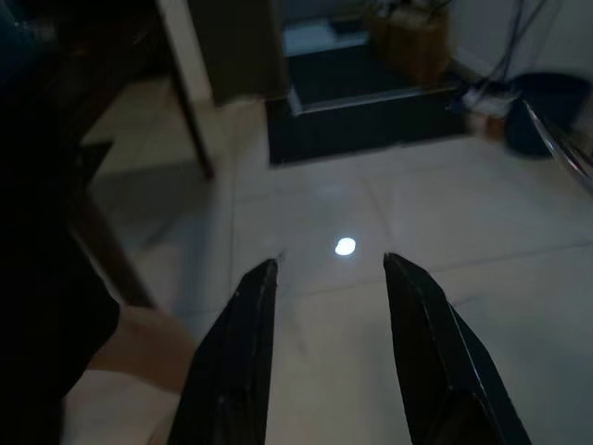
If I'm looking through this camera, how far away is the point at (457, 402) (cm)? Answer in JSON.
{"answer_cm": 6.7}

If I'm looking through this camera, how far away is the point at (335, 381) (cm)? Answer in JSON.
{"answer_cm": 87.3}

If I'm looking through this camera, how far away is the point at (510, 411) (cm)? Answer in JSON.
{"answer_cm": 6.5}

If I'm looking through this camera, how far away is the point at (253, 337) (cm)? Answer in JSON.
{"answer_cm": 7.6}

